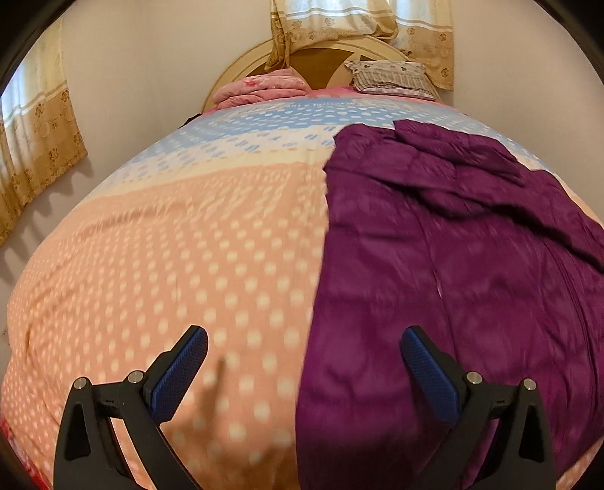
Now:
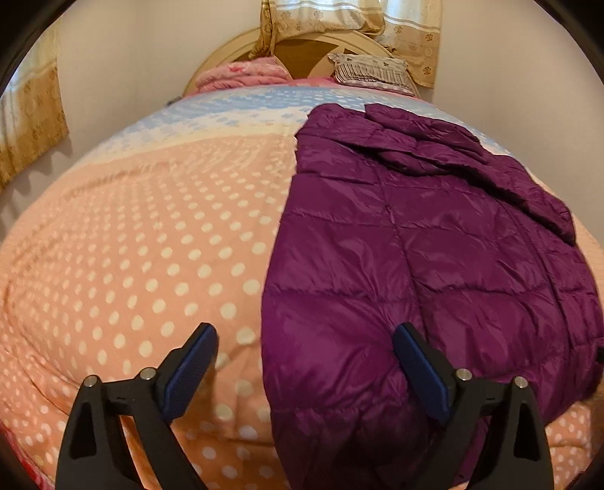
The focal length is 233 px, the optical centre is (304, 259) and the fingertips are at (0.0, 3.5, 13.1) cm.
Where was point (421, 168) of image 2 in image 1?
[467, 211]
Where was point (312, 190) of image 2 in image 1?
[350, 256]
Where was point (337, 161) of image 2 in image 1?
[374, 206]
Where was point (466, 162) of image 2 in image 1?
[511, 197]
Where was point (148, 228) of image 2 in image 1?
[165, 291]
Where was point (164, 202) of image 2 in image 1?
[181, 261]
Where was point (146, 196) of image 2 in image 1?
[162, 249]
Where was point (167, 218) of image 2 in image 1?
[184, 282]
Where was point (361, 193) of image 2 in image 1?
[405, 255]
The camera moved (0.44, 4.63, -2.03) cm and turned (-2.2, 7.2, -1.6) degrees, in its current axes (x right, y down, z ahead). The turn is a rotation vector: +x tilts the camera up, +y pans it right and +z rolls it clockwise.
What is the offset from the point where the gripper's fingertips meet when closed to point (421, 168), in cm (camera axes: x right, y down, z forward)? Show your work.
In image 1: (467, 211)
Lens distortion: too large to triangulate
Estimated depth ≈ 20.0 cm
Right of the camera ≈ 11.8 cm
Down from the camera ≈ -9.1 cm
Offset = (right, down, depth) - fingertips = (11.8, -9.1, 20.0) - (0.0, 3.5, 13.1) = (11.8, -12.6, 6.9) cm
If I closed now, would that point be between the fingertips? no
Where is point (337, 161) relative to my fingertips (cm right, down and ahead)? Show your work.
In image 1: (374, 206)
Lens distortion: too large to triangulate
Estimated depth ≈ 20.8 cm
Right of the camera ≈ 3.2 cm
Down from the camera ≈ -9.4 cm
Offset = (right, down, depth) - fingertips = (3.2, -9.4, 20.8) - (0.0, 3.5, 13.1) = (3.2, -12.9, 7.7) cm
If I closed now, would that point be between the fingertips? no
